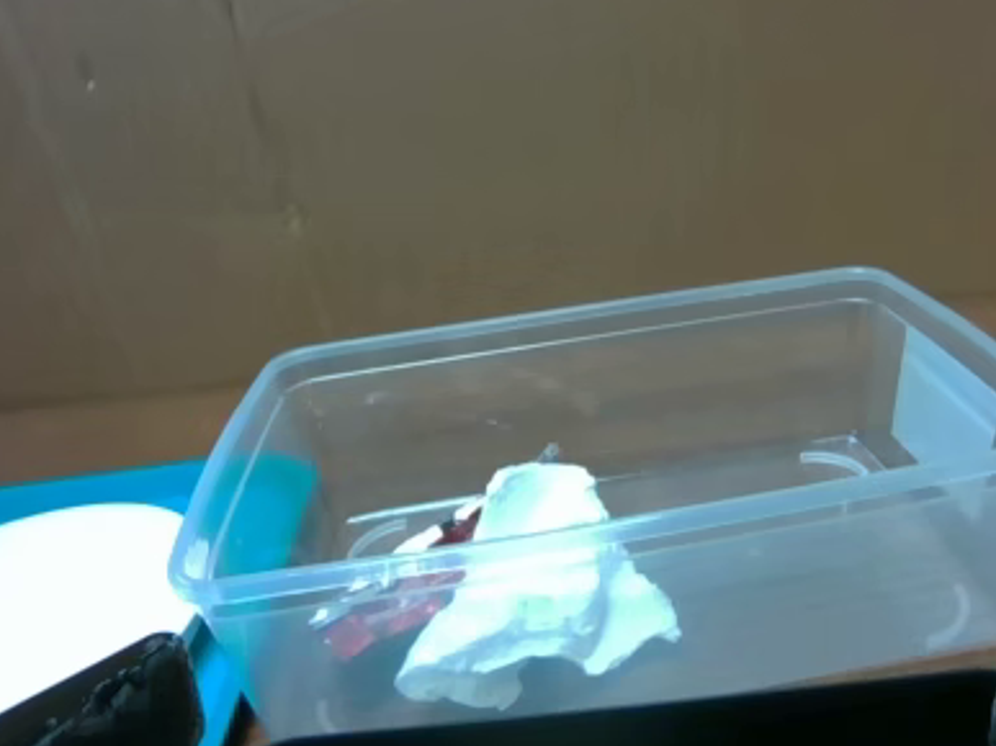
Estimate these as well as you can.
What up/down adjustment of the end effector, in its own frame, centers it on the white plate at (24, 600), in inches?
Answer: Down: 7.5 in.
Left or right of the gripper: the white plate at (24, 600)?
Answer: Left.
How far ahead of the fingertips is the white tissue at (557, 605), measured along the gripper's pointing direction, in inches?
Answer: Approx. 6.1 in.
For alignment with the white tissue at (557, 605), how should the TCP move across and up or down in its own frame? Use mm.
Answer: Left: 13 mm and down: 120 mm.
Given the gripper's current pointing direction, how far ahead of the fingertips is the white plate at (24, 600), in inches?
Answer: Approx. 9.5 in.
